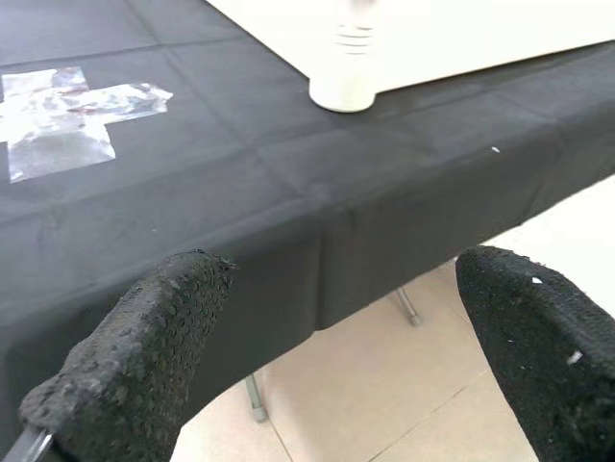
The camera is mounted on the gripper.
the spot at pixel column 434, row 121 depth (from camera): 32 cm
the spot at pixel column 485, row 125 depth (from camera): 33 cm
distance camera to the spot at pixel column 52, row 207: 22 cm
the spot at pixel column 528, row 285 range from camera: 8 cm
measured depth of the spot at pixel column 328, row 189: 25 cm
